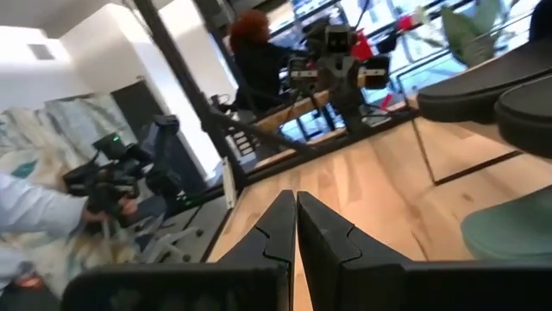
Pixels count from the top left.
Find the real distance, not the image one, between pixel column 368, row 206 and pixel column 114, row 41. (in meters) Roughly 3.965 meters
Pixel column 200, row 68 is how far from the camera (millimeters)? Roughly 3649 millimeters
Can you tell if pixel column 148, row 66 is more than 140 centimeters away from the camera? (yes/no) Yes
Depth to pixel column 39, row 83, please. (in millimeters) Roughly 2993 millimeters
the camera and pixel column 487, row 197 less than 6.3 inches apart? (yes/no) No
